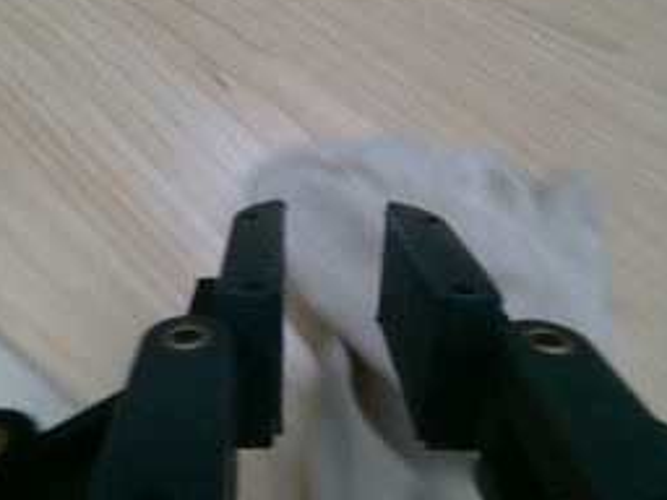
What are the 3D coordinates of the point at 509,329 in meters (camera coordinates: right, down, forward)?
(0.023, 0.010, 0.076)

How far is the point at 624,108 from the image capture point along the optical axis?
19.7cm

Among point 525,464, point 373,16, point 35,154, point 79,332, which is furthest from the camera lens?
point 373,16

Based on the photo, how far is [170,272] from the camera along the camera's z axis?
0.481ft

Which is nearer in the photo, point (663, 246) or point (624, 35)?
point (663, 246)

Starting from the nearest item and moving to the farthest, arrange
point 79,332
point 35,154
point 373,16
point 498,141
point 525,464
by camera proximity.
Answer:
point 525,464 < point 79,332 < point 35,154 < point 498,141 < point 373,16

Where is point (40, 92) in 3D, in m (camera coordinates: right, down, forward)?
(-0.092, -0.049, 0.168)

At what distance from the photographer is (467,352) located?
76 mm

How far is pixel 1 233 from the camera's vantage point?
0.145m

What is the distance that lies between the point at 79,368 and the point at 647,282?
0.502ft

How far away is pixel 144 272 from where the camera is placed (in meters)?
0.146

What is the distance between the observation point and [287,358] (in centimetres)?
14.1

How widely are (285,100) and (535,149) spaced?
8.1 cm

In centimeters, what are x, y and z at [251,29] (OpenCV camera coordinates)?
(-2.9, -7.7, 19.2)

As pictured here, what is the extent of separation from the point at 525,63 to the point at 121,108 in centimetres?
13.8

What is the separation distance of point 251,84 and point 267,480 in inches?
4.67

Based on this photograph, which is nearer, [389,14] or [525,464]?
[525,464]

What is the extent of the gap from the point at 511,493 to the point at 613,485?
1.8 centimetres

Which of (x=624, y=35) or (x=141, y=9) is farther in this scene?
(x=624, y=35)

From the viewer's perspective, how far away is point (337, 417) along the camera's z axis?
0.130 metres

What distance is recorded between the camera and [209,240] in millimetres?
152

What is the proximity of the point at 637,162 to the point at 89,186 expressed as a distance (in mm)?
168

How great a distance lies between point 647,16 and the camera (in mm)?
222
